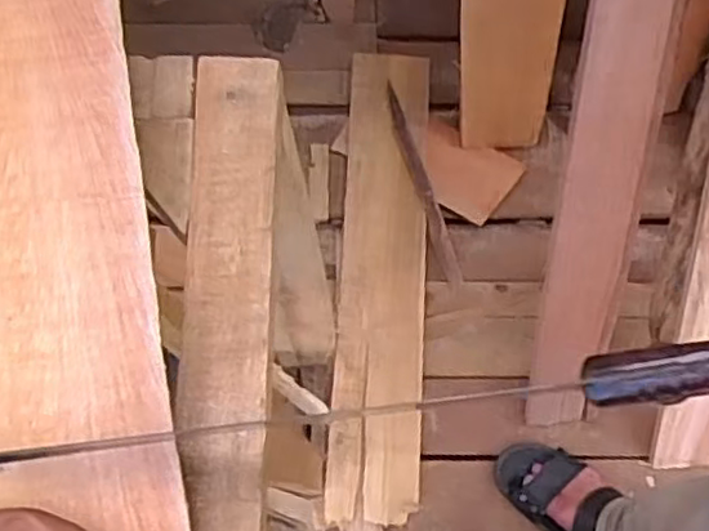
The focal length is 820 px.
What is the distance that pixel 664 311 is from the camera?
3.472 feet

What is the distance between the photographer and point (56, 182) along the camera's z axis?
1.332 ft

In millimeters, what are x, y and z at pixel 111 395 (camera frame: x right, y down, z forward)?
(-115, 61, 383)

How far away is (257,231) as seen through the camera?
452 millimetres

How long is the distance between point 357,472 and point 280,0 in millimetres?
776

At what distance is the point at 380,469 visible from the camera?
3.640 ft

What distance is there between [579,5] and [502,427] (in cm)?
71.0

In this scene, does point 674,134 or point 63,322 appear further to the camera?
point 674,134

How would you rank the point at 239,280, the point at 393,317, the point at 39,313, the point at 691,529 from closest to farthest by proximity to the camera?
1. the point at 39,313
2. the point at 239,280
3. the point at 691,529
4. the point at 393,317

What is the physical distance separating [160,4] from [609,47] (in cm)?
83.0

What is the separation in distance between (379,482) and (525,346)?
29.8 centimetres

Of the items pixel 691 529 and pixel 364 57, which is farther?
pixel 364 57

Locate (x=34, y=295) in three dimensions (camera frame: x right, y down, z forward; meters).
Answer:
(-0.153, 0.015, 0.389)

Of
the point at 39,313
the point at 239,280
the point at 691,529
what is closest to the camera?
the point at 39,313

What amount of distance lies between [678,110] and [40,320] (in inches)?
44.63

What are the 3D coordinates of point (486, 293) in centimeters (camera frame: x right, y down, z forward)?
(19.8, 4.2, 122.4)

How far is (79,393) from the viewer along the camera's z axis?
38.2 cm

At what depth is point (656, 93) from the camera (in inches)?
32.68

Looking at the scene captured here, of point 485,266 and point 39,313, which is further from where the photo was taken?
point 485,266

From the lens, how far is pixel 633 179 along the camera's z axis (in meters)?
0.90

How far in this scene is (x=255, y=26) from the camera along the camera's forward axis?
52.79 inches

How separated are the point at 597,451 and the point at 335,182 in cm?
54.8

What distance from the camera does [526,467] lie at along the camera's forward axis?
113.3 centimetres
